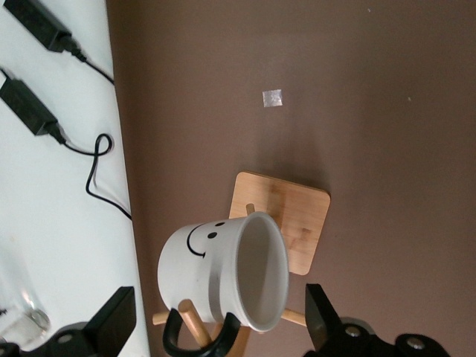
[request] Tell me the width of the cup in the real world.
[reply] Probably around 3.1 inches.
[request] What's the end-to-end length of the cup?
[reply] That's around 4.6 inches.
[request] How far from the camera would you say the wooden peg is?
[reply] Looks like 7.2 inches.
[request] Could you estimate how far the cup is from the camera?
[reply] I'd say 8.0 inches.
